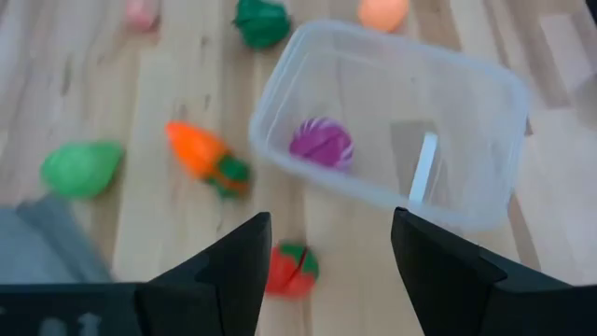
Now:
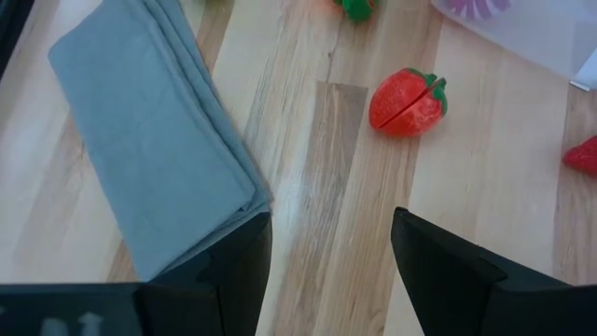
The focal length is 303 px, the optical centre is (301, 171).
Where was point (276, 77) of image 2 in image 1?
[175, 260]
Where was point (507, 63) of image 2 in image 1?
[358, 206]
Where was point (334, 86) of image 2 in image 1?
hidden
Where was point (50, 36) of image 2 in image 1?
out of view
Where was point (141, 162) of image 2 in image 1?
out of view
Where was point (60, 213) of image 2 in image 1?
out of view
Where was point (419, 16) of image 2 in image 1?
[284, 178]
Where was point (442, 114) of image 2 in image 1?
[316, 279]
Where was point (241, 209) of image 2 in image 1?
out of view
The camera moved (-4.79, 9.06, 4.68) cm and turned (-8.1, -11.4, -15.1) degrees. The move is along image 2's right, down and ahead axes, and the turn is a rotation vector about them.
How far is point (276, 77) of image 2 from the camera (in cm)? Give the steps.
Same point in image 1: (175, 260)
Lens distortion: small
Without the rotation = (175, 260) rotated by (8.1, 11.4, 15.1) degrees = (231, 186)
Disparity in y = 186 - 77 = 109 px
Pixels from centre = 186 - 171 = 15 px
Depth = (focal length × move down - pixels from centre × move ahead) / disparity = (303 × 9.06 - 15 × 4.68) / 109 = (2745.18 - 70.2) / 109 = 2674.98 / 109 = 24.5 cm
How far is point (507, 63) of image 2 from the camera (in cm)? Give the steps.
Same point in image 1: (358, 206)
Lens distortion: small
Without the rotation = (358, 206) rotated by (8.1, 11.4, 15.1) degrees = (416, 187)
Disparity in y = 187 - 63 = 124 px
Pixels from centre = 187 - 171 = 16 px
Depth = (focal length × move down - pixels from centre × move ahead) / disparity = (303 × 9.06 - 16 × 4.68) / 124 = (2745.18 - 74.88) / 124 = 2670.3 / 124 = 21.5 cm
